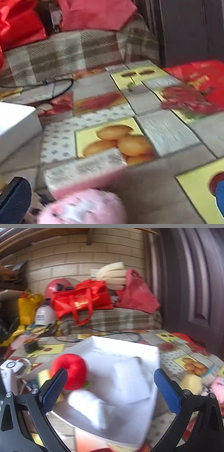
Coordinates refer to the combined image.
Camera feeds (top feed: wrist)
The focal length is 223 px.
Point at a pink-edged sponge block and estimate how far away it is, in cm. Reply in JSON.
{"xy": [86, 171], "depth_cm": 18.6}
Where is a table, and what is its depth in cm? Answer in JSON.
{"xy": [198, 130], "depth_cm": 28.4}
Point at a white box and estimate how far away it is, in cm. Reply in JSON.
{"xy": [11, 110], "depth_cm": 38.3}
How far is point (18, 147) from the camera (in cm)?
32.1
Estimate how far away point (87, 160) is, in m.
0.20
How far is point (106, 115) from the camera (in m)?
0.38
